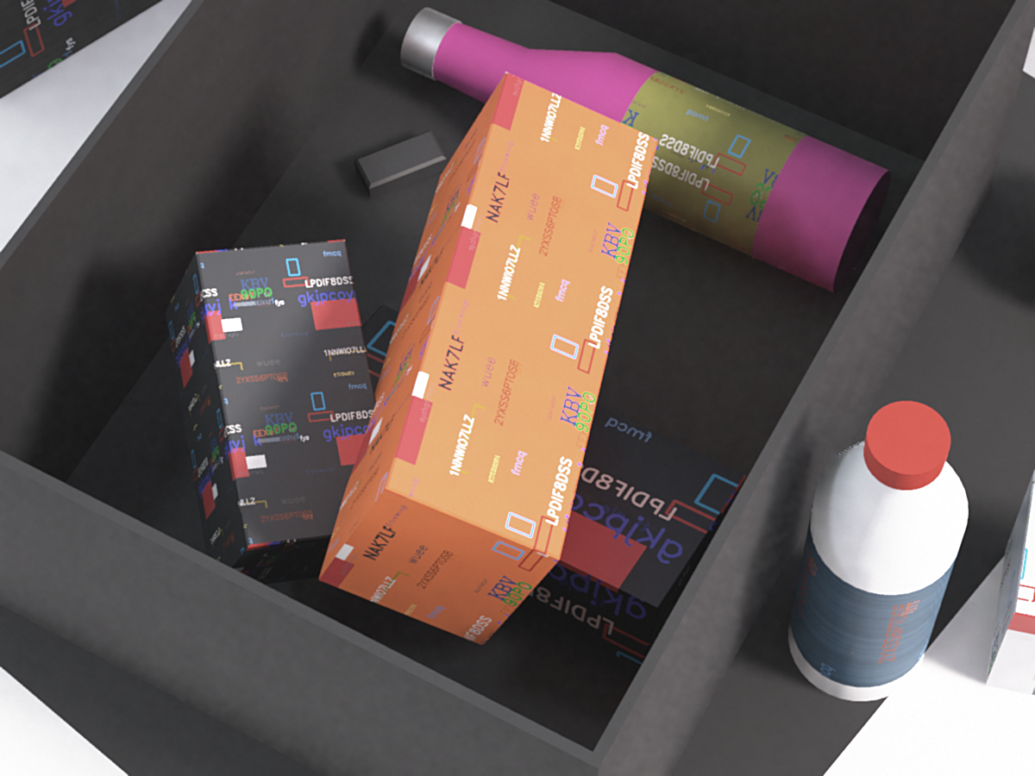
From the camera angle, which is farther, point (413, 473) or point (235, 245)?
point (235, 245)

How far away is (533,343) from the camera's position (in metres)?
0.93

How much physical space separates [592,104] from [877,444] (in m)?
0.28

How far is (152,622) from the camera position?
975mm

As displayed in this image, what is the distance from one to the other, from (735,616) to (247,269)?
239 millimetres

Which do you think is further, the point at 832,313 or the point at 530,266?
the point at 832,313

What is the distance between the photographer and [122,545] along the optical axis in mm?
915

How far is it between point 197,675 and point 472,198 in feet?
0.74

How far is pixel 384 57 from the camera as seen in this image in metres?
1.20

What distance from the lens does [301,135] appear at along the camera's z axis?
46.05 inches

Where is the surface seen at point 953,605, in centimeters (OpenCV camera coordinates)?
(18.6, 9.3, 106.1)

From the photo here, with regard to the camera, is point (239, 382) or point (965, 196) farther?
point (965, 196)

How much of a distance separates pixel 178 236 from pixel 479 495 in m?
0.27

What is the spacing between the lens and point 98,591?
3.207 ft

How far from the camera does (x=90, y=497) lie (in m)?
0.90

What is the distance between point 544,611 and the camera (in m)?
1.03

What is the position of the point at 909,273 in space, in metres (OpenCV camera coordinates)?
(0.163, -0.048, 1.033)
